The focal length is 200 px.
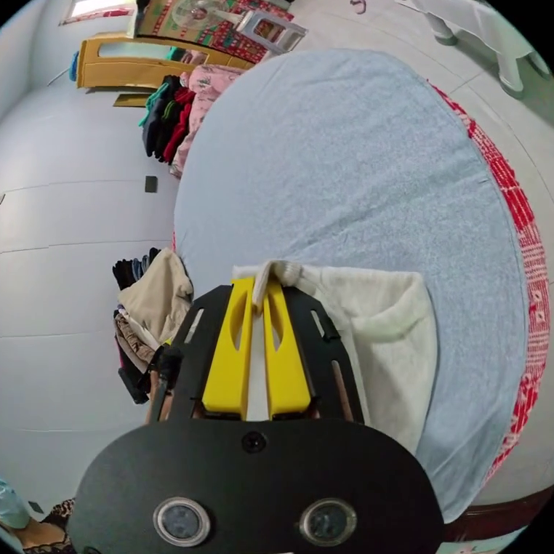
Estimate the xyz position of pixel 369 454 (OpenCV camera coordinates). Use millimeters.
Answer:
(27, 48, 39)

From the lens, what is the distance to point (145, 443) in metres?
0.035

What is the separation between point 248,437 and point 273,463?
0.033ft

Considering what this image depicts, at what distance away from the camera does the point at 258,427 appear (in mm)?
45

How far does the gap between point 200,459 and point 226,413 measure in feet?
0.066

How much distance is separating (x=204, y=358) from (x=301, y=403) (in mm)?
39

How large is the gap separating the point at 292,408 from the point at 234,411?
19mm

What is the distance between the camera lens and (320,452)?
0.040m

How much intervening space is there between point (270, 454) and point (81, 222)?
1.783m

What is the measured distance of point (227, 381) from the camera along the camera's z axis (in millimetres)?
63

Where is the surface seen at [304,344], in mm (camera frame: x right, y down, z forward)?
(12, 28, 79)

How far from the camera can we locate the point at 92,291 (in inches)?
38.10

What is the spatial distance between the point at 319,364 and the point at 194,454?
5.3 cm

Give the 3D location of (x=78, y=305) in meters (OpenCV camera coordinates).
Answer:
(-1.256, 0.162, 0.884)

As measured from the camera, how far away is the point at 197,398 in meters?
0.056

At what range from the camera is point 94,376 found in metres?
0.823

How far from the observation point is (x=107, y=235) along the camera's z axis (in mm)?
1122

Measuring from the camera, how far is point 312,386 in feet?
0.210
